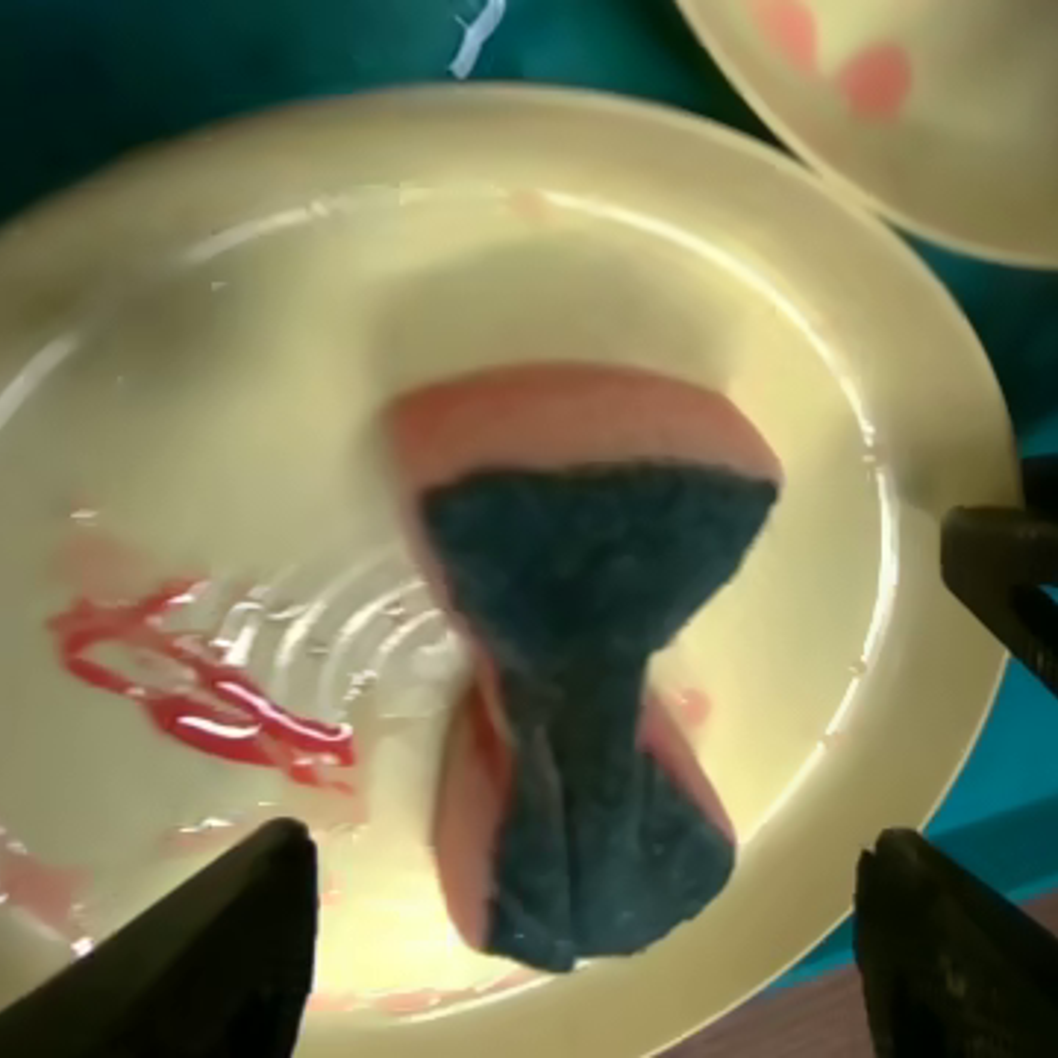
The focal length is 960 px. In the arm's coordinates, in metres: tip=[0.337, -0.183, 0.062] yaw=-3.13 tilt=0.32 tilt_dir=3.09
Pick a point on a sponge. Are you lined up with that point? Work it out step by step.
Sponge: pixel (574, 630)
Going straight down, the gripper lands at: (495, 663)
Gap right in the image ≈ 0.010 m
Gap up in the image ≈ 0.005 m
Image right, in the arm's axes = (cos(yaw), sin(yaw)) = (cos(-3.13), sin(-3.13)) = (-1.000, -0.012)
Image up, in the arm's axes = (-sin(yaw), cos(yaw)) = (0.012, -1.000)
Move = gap right × image right + gap up × image up = 0.010 × (-1.000, -0.012) + 0.005 × (0.012, -1.000) = (-0.010, -0.005) m
Target = tip + move = (0.337, -0.183) + (-0.010, -0.005) = (0.327, -0.188) m
Distance to move = √((-0.010)² + (-0.005)²) = 0.011 m
Lined up (within 0.02 m)? 0.011 < 0.02, so yes
